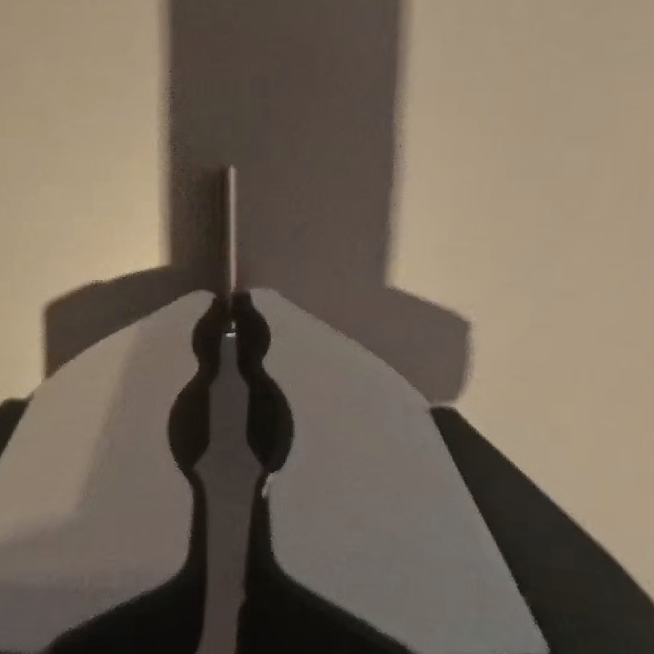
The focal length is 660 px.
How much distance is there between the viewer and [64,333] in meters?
0.140

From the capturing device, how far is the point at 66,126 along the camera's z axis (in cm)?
13.4

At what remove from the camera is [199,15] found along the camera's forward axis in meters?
0.135

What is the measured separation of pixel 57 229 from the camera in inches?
5.38

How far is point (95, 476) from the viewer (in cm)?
7.9
